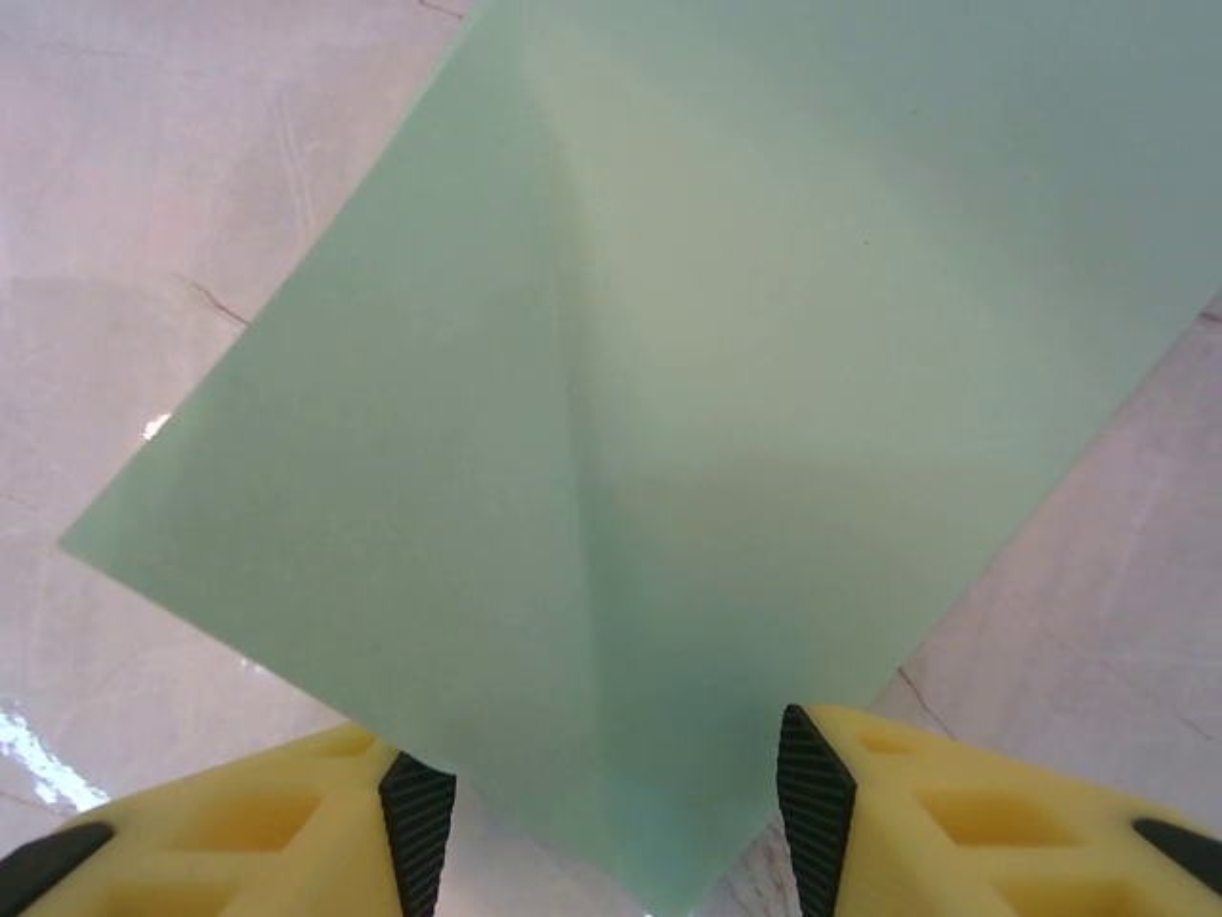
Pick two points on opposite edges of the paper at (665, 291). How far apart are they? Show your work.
True span ≈ 9.5 cm
Edges: (420, 100), (995, 549)
Span in pixels = sqrt((995 - 420)^2 + (549 - 100)^2) = 730 px
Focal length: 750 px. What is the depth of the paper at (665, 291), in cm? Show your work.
Distance = focal length * true span / span in pixels = 750 * 9.5 / 730 = 9.8 cm
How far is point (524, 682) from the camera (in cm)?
9.9
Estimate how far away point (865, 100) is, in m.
0.094
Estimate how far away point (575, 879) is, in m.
0.106
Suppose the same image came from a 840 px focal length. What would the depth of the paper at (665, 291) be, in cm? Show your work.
Distance = focal length * true span / span in pixels = 840 * 9.5 / 730 = 10.9 cm
